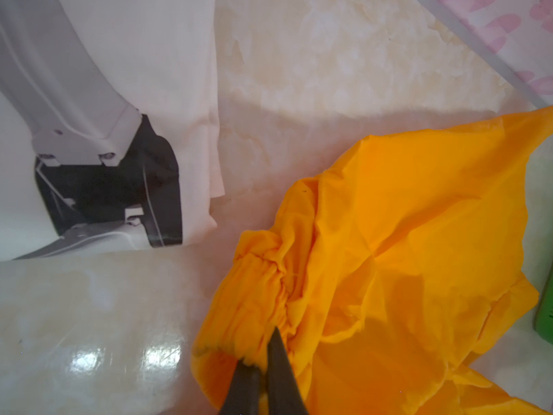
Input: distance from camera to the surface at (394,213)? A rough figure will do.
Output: I'd say 0.24 metres.
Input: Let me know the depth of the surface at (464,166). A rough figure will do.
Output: The camera is 0.27 metres from the surface at (464,166).
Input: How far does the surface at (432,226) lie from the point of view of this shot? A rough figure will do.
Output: Looks like 0.26 metres.
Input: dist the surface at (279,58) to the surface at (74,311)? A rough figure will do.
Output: Roughly 0.21 metres in a straight line.
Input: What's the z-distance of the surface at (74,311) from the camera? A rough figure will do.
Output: Roughly 0.14 metres.
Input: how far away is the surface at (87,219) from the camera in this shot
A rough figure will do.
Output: Looks like 0.11 metres.
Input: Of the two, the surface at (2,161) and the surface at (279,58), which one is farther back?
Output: That would be the surface at (279,58).
